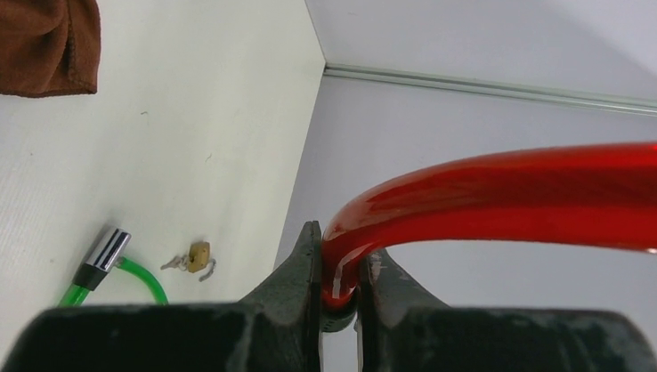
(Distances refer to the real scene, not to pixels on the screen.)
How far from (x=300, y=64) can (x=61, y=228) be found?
0.574 metres

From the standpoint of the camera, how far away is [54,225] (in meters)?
0.326

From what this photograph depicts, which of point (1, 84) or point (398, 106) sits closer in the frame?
point (1, 84)

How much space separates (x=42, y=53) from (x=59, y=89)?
3.2cm

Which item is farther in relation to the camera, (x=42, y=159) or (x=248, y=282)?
(x=248, y=282)

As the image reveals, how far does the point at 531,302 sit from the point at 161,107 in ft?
2.621

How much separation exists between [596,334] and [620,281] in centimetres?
97.7

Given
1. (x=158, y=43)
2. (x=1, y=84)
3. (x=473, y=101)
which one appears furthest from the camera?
(x=473, y=101)

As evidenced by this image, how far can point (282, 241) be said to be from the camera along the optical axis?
0.890m

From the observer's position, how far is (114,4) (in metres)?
0.341

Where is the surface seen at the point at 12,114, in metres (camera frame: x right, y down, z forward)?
(-0.222, -0.051, 0.279)

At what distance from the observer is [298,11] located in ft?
2.443

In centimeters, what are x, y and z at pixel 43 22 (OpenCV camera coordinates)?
(-19.2, -11.0, 26.6)

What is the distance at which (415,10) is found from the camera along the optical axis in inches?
30.06

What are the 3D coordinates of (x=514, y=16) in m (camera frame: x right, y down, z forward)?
(0.358, -0.327, 0.714)

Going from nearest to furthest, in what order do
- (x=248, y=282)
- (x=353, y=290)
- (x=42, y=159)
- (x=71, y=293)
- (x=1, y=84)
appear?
(x=353, y=290) → (x=1, y=84) → (x=42, y=159) → (x=71, y=293) → (x=248, y=282)

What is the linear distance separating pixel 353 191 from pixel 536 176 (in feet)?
2.909

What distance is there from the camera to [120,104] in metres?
0.368

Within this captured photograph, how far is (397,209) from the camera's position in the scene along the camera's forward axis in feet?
0.261

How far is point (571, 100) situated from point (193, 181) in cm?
88.5

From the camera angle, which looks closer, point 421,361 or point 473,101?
point 421,361

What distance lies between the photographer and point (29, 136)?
0.293m

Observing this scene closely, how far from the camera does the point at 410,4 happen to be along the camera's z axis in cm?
75.2
